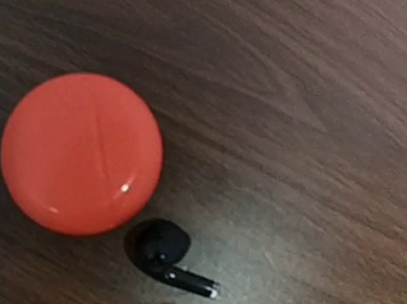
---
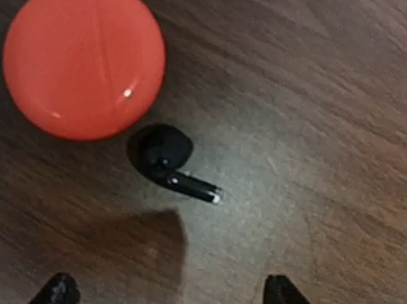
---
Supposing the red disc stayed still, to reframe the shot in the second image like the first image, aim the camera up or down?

up

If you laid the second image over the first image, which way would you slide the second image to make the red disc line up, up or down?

down

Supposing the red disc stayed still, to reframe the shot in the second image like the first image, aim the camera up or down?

up

